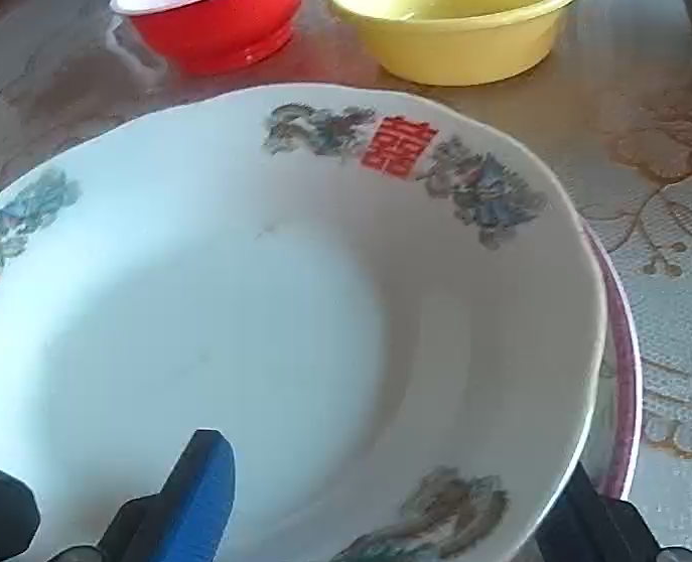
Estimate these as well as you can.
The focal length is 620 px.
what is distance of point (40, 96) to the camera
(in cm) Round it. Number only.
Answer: 36
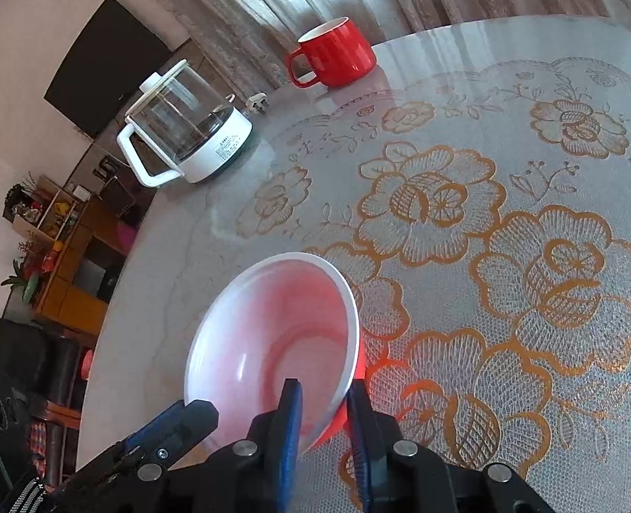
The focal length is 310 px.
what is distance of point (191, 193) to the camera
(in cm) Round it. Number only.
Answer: 45
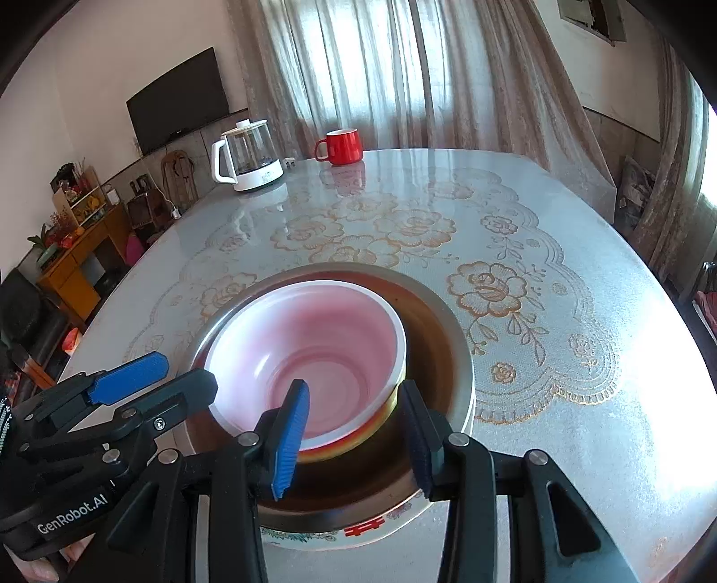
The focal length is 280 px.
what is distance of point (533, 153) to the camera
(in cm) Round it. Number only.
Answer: 112
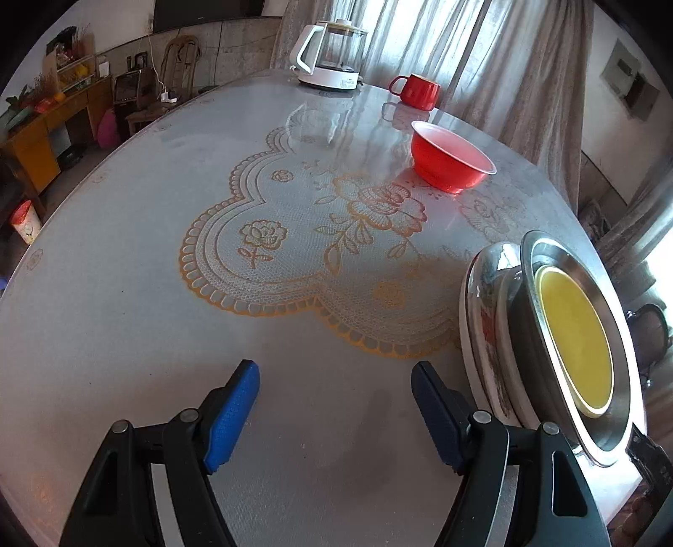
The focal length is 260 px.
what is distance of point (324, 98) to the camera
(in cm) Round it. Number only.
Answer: 38
